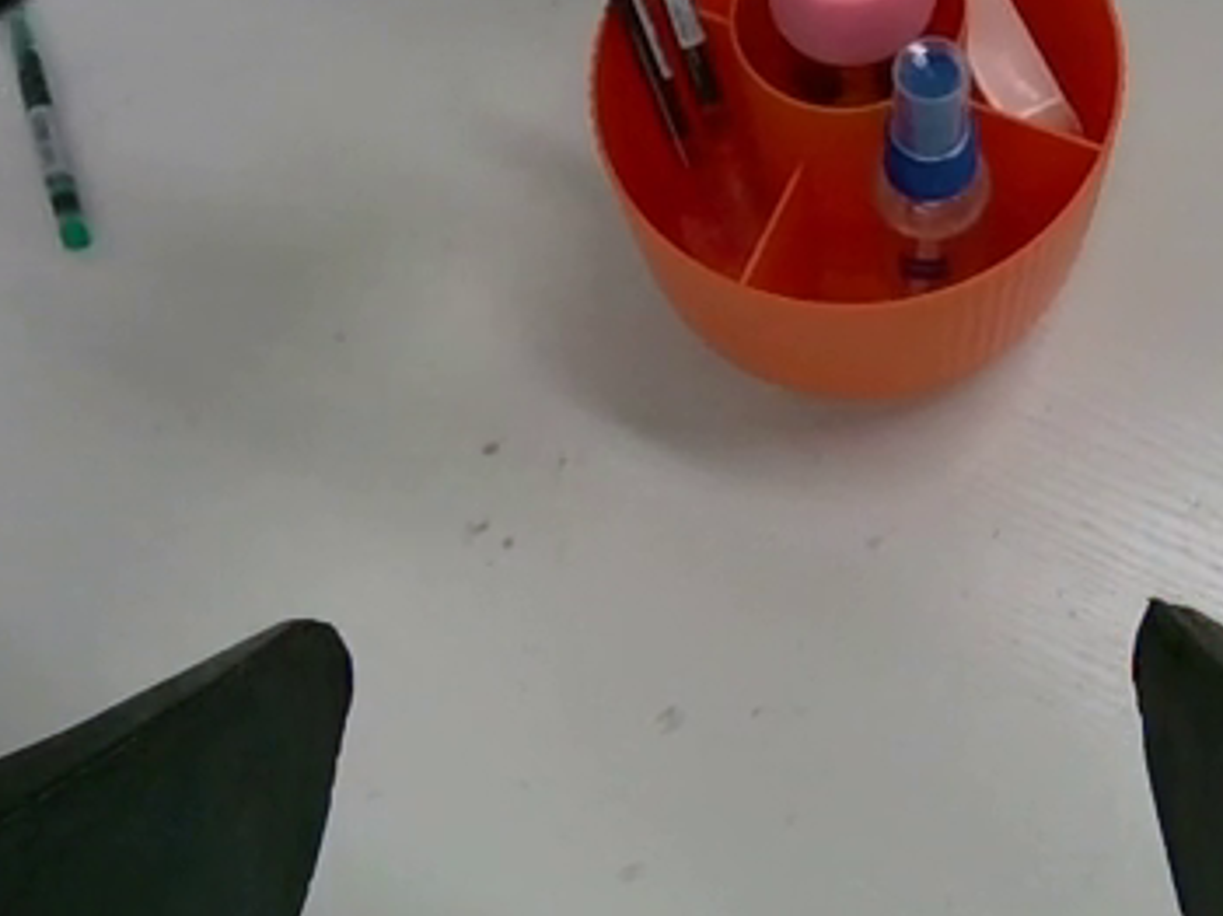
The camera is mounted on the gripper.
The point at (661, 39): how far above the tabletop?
Approximately 8.5 cm

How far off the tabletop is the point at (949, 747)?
Approximately 0.0 cm

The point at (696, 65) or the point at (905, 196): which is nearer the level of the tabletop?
The point at (696, 65)

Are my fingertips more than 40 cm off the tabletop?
Nope

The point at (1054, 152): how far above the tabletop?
Approximately 9.0 cm

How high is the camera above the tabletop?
Approximately 42.0 cm

